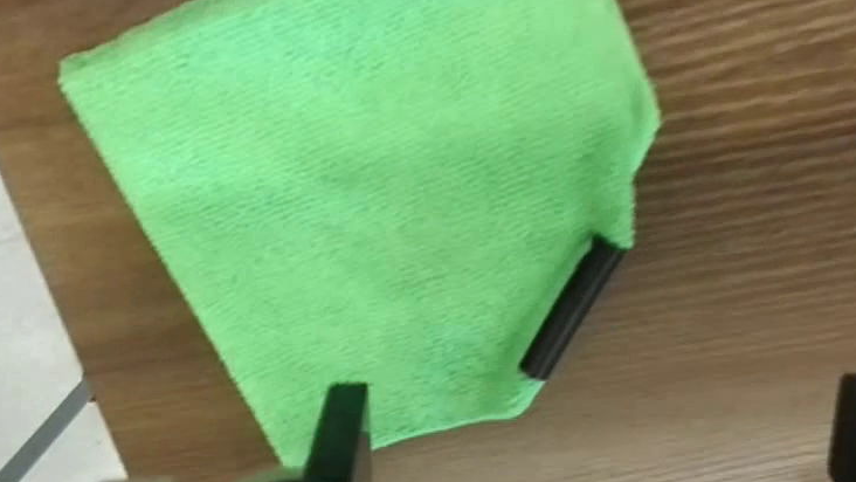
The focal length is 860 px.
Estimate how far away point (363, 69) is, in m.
0.254
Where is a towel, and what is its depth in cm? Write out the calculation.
Location: (370, 124)
Edge pixels: (180, 290), (642, 69)
Apparent size = sqrt((642 - 180)**2 + (290 - 69)**2) = 512 px
Physical size ~ 16.1 cm
Distance = focal length * physical size / apparent size = 860 * 16.1 / 512 = 27.0 cm
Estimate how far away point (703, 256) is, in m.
0.283
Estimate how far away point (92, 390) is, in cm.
30.3
